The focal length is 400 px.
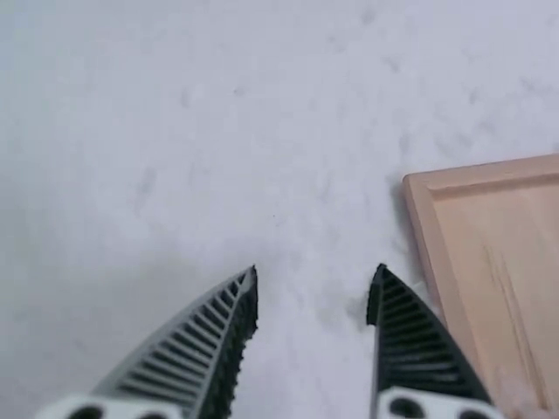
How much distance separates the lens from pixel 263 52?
19.7 centimetres

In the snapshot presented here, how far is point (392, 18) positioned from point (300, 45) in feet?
0.164

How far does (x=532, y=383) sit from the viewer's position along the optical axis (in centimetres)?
15.2

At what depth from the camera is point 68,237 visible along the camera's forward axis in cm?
17.2

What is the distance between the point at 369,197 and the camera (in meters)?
0.175

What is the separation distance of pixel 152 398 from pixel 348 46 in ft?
0.579

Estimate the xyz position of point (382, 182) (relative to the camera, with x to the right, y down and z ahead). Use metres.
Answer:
(0.050, -0.010, 0.177)

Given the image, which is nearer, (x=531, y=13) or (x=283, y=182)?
(x=283, y=182)

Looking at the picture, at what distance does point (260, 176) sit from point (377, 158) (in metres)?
0.054

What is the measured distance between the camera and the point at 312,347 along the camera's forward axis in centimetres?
15.8

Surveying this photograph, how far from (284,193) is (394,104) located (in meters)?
0.069

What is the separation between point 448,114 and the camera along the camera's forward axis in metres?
0.187

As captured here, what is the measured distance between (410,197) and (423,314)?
0.238ft

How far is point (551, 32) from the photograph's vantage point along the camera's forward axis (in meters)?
0.201

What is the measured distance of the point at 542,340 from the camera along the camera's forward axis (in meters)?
0.157

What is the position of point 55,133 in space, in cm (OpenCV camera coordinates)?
(-10.0, -3.3, 18.6)

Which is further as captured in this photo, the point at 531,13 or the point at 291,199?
the point at 531,13

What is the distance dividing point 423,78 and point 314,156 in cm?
6.7

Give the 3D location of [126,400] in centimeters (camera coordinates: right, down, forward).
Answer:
(-3.0, 4.0, 8.2)

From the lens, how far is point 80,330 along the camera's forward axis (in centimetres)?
16.1

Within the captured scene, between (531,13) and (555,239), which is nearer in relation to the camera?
(555,239)
